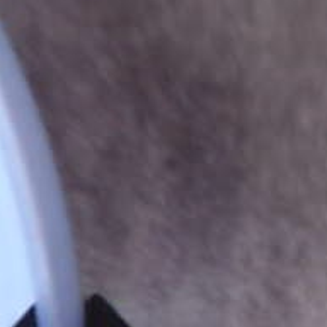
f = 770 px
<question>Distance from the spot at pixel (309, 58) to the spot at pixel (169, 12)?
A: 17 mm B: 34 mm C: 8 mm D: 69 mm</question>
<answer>B</answer>
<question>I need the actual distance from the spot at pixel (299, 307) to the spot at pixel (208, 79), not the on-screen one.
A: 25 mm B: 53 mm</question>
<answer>B</answer>
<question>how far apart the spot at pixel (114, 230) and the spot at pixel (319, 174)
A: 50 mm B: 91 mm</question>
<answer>A</answer>
